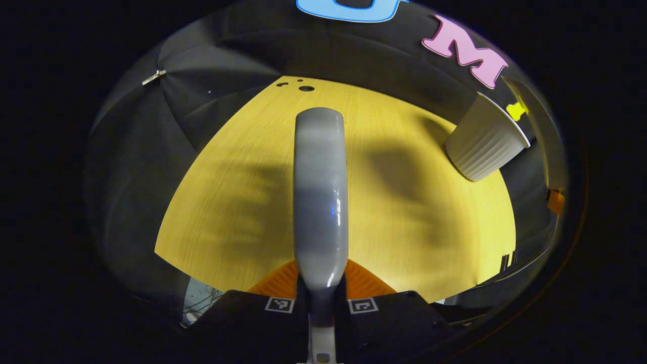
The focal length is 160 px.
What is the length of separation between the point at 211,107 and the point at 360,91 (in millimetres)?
594

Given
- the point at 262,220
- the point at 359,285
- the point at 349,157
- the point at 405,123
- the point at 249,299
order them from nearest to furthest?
the point at 249,299, the point at 359,285, the point at 262,220, the point at 349,157, the point at 405,123

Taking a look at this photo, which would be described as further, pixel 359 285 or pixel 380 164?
pixel 380 164

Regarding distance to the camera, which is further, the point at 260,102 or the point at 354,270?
the point at 260,102

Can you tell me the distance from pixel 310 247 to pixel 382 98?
0.62m

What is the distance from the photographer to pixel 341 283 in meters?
0.10

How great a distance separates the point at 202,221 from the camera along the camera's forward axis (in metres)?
0.20

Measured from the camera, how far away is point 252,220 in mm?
212

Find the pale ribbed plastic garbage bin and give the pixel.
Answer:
(484, 149)

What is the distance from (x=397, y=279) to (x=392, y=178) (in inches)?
8.24

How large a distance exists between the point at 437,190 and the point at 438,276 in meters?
0.21

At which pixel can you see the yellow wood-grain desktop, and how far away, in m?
[242,202], 0.224 m

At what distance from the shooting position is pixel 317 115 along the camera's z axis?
0.12 metres

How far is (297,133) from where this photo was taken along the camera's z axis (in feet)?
0.40

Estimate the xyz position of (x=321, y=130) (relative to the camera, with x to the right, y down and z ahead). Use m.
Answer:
(-0.001, -0.049, 0.119)

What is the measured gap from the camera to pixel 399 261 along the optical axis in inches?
8.15

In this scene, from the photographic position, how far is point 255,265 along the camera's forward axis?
0.18m

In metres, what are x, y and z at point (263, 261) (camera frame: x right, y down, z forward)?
(-0.080, 0.115, 0.183)

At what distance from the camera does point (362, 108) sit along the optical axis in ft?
1.38
